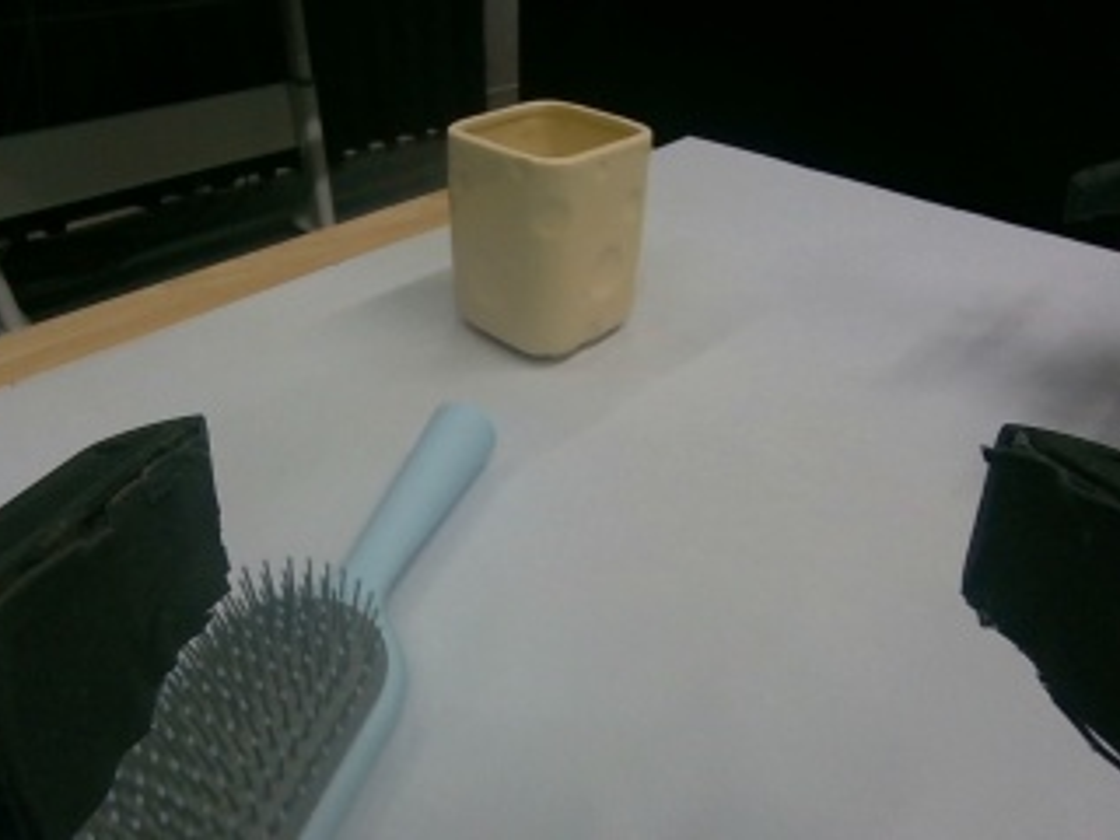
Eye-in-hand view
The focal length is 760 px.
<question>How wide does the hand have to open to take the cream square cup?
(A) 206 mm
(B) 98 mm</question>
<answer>B</answer>
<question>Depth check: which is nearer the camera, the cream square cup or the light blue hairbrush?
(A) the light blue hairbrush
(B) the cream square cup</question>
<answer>A</answer>
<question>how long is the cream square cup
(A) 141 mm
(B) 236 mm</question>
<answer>A</answer>
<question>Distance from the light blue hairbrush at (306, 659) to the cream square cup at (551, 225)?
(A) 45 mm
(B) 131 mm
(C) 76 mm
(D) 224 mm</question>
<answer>D</answer>
